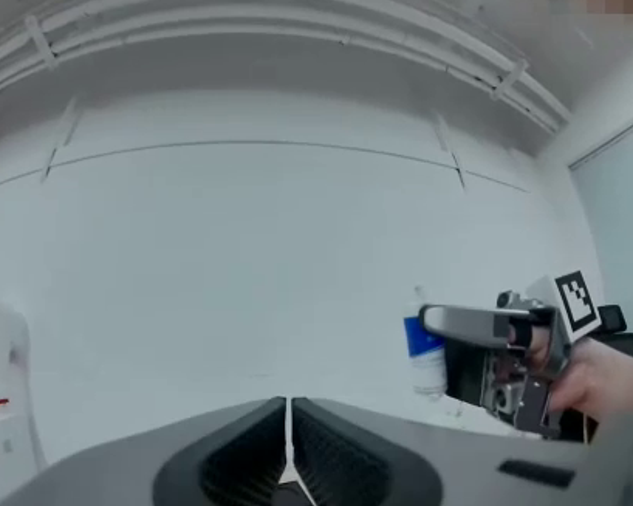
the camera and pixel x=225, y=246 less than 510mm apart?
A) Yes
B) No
B) No
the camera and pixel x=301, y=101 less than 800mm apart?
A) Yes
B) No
B) No
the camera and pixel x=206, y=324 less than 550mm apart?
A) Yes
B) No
B) No
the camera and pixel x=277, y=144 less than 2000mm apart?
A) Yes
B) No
A) Yes
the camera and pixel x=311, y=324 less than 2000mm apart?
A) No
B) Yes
B) Yes
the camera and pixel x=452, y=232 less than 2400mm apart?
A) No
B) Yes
B) Yes
